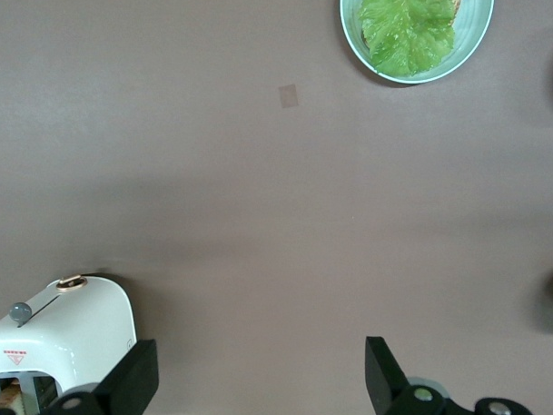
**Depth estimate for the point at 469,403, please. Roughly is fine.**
0.60 meters

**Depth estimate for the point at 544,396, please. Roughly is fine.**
0.60 meters

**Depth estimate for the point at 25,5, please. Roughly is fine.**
0.47 meters

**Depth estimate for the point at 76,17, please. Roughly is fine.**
0.48 meters

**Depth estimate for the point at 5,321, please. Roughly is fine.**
0.43 meters

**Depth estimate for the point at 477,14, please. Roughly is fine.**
0.46 meters

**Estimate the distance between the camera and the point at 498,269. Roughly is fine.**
0.55 meters

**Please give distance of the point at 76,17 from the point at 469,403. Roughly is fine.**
0.86 meters

